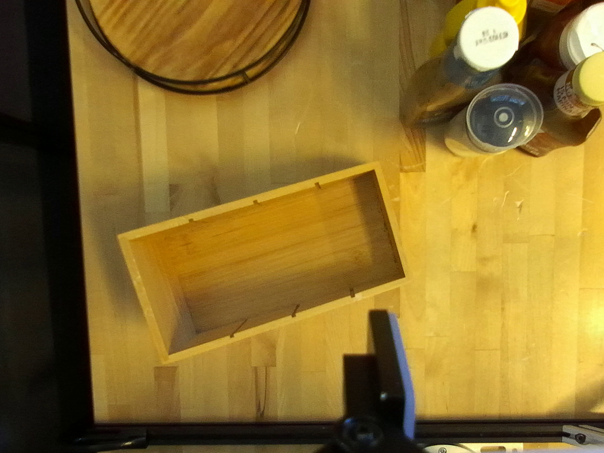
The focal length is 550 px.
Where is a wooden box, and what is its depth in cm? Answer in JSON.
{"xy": [264, 260], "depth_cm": 60.2}
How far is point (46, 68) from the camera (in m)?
0.819
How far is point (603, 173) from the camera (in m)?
0.588
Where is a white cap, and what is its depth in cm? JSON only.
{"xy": [489, 30], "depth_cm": 37.5}
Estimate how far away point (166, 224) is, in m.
0.500
